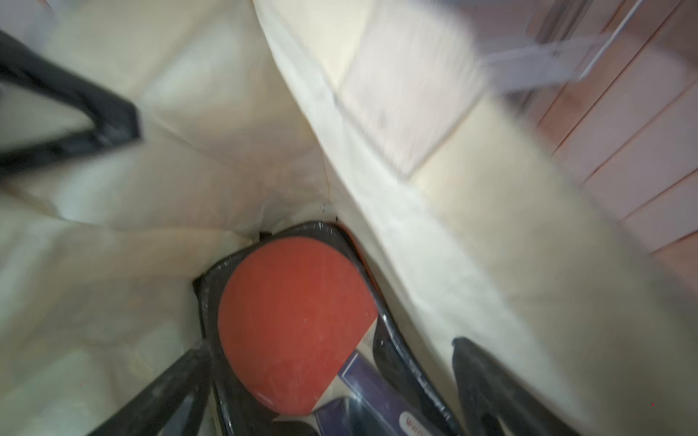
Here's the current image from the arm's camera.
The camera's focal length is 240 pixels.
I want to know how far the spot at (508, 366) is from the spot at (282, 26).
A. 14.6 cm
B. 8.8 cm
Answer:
A
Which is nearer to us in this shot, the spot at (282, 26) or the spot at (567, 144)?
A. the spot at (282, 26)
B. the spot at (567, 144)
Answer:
A
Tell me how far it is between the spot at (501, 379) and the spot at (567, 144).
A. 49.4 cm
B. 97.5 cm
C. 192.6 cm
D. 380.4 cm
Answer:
A
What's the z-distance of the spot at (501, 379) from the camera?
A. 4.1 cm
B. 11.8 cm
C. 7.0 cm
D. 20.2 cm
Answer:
C
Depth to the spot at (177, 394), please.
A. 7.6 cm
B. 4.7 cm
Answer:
A
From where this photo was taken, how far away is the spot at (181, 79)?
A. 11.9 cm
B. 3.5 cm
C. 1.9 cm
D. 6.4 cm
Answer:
A
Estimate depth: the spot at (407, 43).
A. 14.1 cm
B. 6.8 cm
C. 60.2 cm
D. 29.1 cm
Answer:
B
